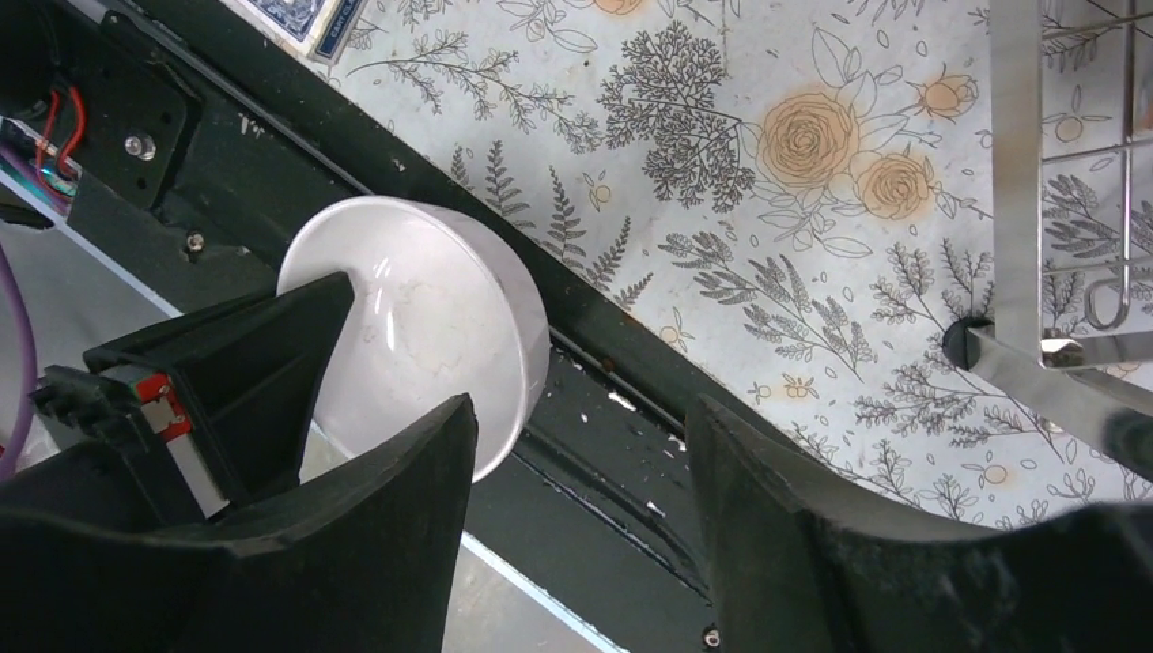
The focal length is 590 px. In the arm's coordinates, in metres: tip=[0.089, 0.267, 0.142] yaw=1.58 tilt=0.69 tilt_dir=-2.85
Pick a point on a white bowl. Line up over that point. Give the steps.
White bowl: pixel (446, 327)
Spot straight below the gripper: (648, 309)
Gap right in the picture: about -0.078 m
Gap up in the picture: about 0.000 m
Picture right, in the arm's axes = (cos(yaw), sin(yaw)) = (cos(1.58), sin(1.58)) = (-0.009, 1.000)
Picture up, in the arm's axes = (-sin(yaw), cos(yaw)) = (-1.000, -0.009)
Move = gap right * picture right + gap up * picture up = -0.078 * (-0.009, 1.000) + 0.000 * (-1.000, -0.009) = (0.001, -0.078) m
Target = tip + move = (0.089, 0.267) + (0.001, -0.078) = (0.090, 0.189) m
Length of the move = sqrt(0.001^2 + (-0.078)^2) = 0.078 m
Lined up before the move (within 0.02 m)? 0.078 >= 0.02, so no
